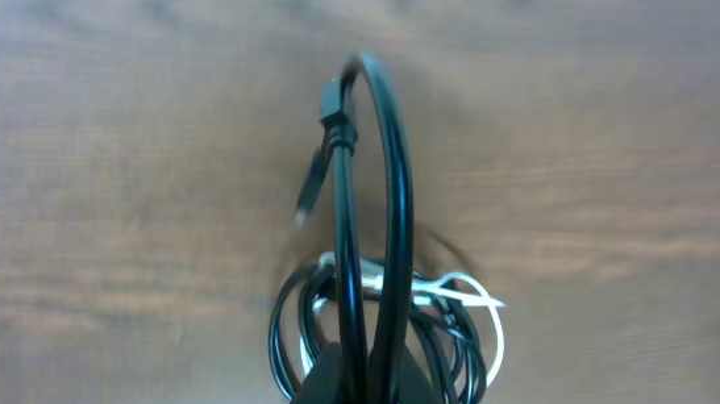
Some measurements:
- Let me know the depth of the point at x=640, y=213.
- From where the picture was taken, the point at x=640, y=213 is about 31.2cm away.
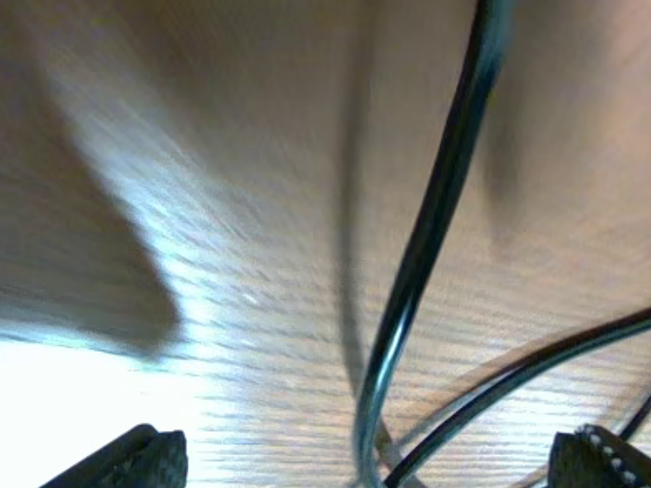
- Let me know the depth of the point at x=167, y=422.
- From where the picture was taken, the point at x=167, y=422 is about 11.6cm away.
